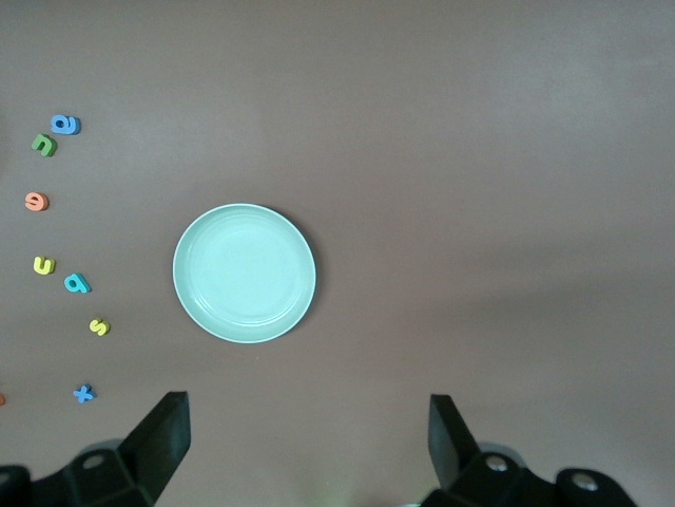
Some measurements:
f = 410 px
my fingertips and the blue plate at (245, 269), less than 0.6 m apart? Answer yes or no.
yes
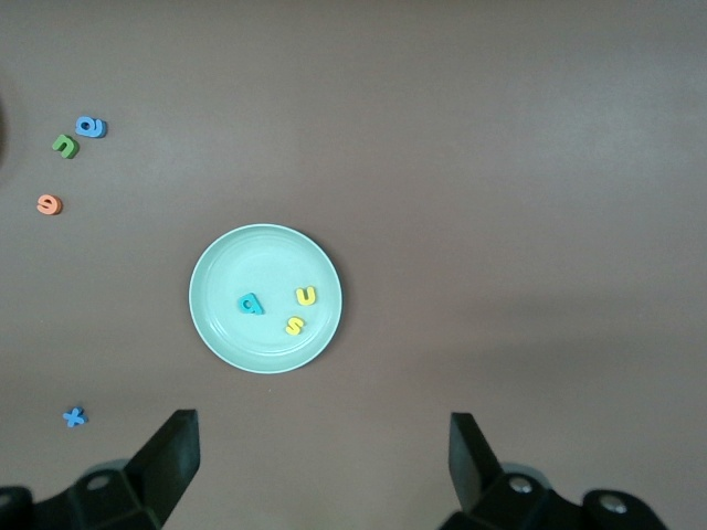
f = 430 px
my fingertips and the round pale mint-green plate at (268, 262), less than 0.6 m apart? Answer yes or no.
yes
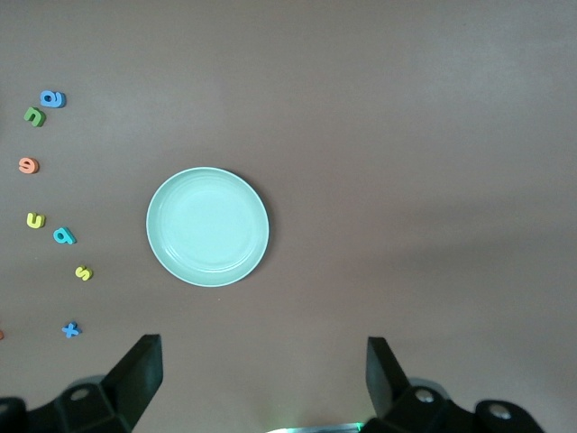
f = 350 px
my fingertips and the round pale mint-green plate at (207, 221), less than 1.1 m apart? Answer yes or no.
yes
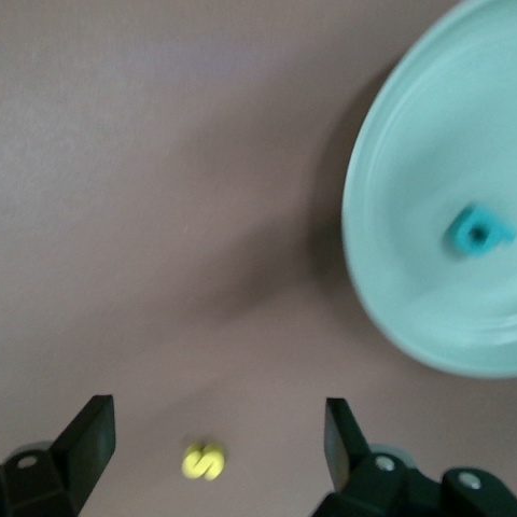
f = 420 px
my fingertips and the round pale mint-green plate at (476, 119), less than 0.29 m apart? Answer yes or no.
yes
